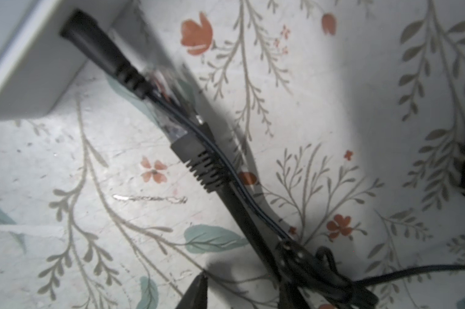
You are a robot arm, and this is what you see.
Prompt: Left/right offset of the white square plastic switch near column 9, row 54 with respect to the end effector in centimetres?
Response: left: 5.5 cm

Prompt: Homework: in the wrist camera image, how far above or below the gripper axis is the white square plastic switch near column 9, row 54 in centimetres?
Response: up: 8.9 cm

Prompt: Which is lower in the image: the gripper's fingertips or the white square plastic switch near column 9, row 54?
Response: the gripper's fingertips

